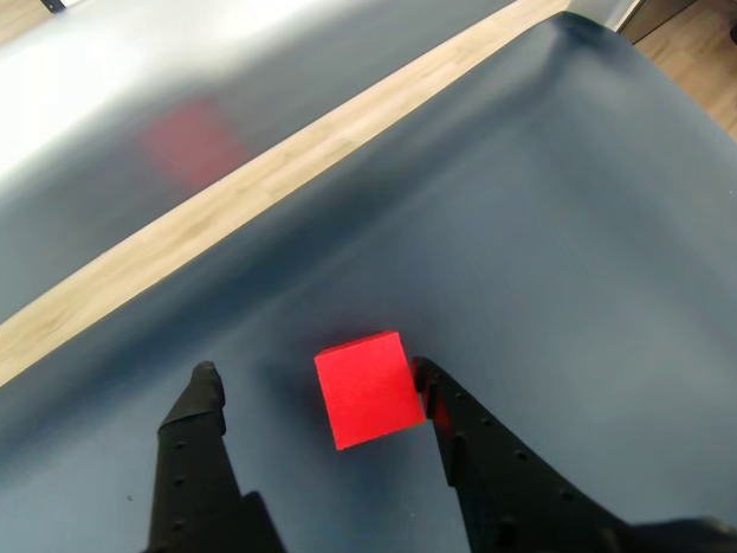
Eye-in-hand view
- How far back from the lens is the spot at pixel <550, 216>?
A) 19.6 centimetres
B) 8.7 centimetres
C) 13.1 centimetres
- A
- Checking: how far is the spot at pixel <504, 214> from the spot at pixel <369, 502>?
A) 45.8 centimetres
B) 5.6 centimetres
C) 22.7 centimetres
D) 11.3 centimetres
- D
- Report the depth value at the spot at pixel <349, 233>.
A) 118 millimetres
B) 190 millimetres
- B
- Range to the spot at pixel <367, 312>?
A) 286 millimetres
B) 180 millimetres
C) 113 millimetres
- B
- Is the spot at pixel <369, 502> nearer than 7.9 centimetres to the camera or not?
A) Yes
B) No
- B
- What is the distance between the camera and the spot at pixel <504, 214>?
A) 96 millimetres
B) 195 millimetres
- B
